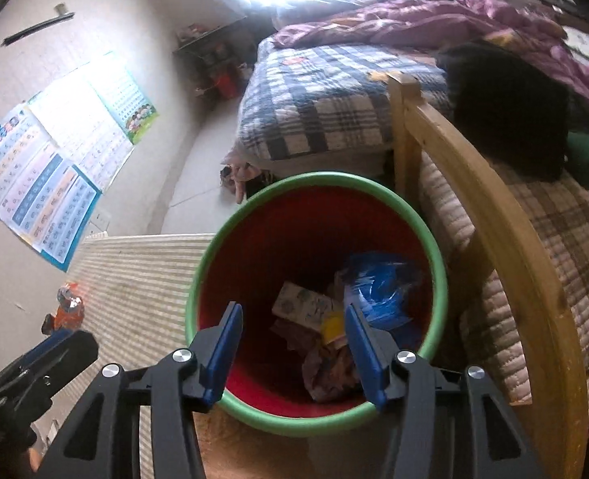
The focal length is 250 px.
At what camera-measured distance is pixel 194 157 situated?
1.524 m

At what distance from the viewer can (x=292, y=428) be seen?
0.437ft

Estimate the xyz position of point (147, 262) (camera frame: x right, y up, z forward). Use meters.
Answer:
(-0.228, -0.034, 0.340)

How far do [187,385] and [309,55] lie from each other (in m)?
0.834

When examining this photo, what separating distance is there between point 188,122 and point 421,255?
1.979 m

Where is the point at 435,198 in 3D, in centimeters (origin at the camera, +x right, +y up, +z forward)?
(18.3, 5.4, 28.4)

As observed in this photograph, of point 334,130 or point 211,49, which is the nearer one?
point 334,130

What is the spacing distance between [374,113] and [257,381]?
0.409m

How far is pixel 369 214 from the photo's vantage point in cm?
25.6

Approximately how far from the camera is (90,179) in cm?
76.7

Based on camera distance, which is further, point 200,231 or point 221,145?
point 221,145

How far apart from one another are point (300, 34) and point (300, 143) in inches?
31.04

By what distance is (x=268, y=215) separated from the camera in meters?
0.289

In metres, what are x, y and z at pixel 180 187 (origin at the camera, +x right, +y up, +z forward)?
(-0.674, 0.308, 1.346)

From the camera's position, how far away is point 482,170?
0.152m

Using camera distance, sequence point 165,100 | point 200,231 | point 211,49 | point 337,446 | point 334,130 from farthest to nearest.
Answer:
point 211,49, point 165,100, point 200,231, point 334,130, point 337,446

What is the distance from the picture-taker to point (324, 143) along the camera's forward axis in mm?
369

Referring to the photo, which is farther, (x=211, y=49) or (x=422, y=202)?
(x=211, y=49)

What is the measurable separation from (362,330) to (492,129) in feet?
1.275

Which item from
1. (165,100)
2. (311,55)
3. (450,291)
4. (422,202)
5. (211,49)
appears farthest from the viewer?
(211,49)

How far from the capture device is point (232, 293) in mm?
294

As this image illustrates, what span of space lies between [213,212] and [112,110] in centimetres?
81.1

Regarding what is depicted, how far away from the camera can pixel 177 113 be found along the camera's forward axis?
1552 mm
